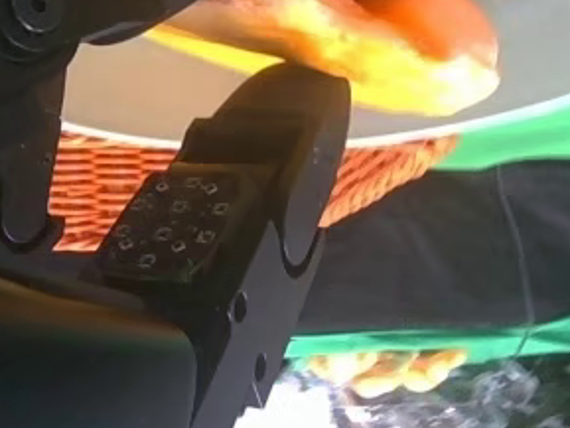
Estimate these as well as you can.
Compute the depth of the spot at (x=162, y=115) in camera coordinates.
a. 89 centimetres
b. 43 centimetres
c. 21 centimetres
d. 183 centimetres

c

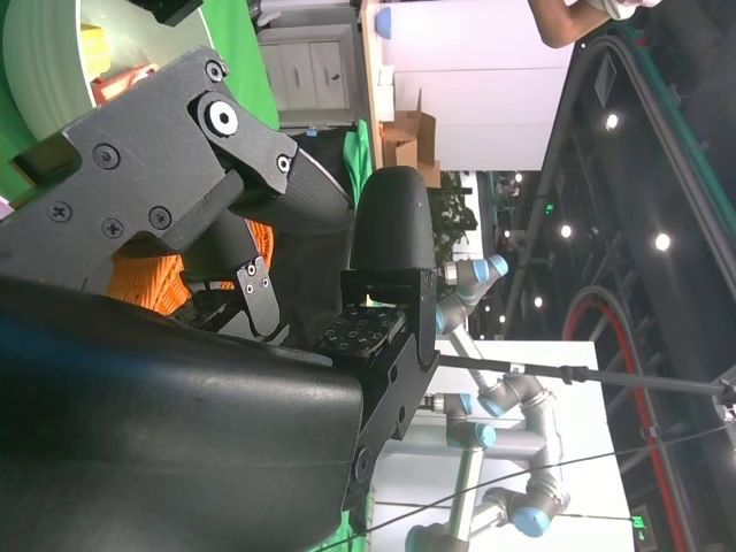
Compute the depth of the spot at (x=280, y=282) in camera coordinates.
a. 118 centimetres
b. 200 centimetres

a

